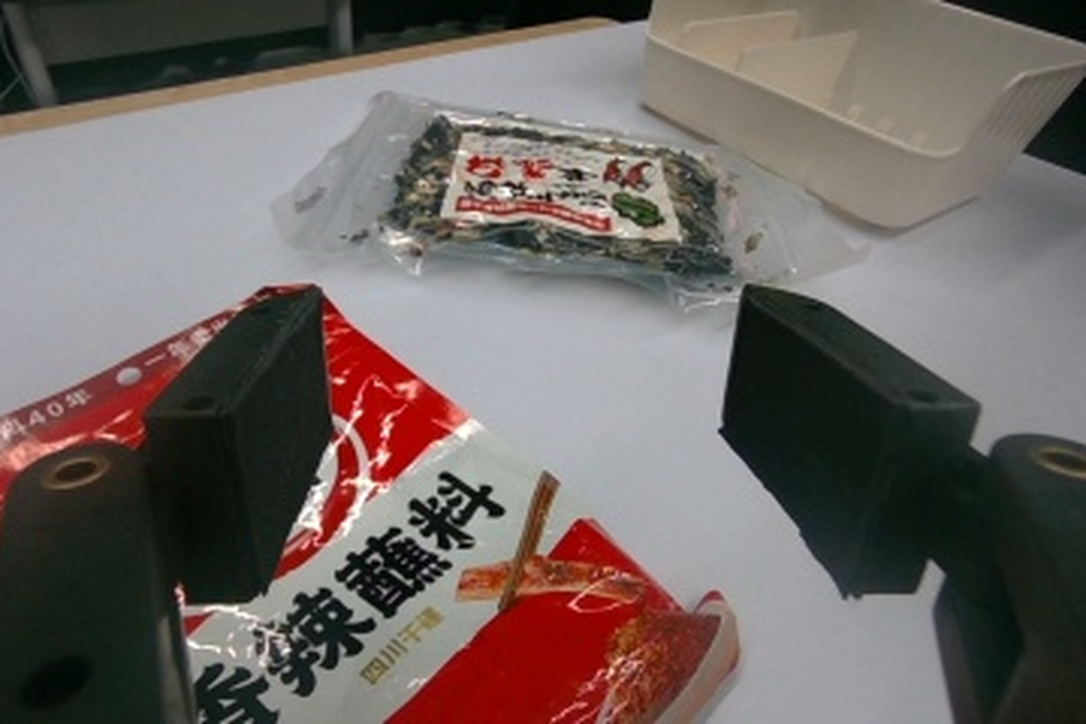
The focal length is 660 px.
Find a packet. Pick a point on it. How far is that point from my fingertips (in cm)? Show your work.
Where the fingertips would meet: pixel (517, 334), depth ≈ 10.8 cm
Packet: pixel (526, 191), depth ≈ 34.0 cm
Ahead = object depth - fingertip depth = 34.0 - 10.8 = 23.2 cm
Right of the fingertips ≈ 1.5 cm
Down from the fingertips ≈ -8.4 cm
Distance = sqrt(ahead^2 + right^2 + down^2) = sqrt(23.2^2 + 1.5^2 + (-8.4)^2) = 24.7 cm
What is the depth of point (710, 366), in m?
0.281
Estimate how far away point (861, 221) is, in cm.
38.7
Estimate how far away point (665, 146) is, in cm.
41.1
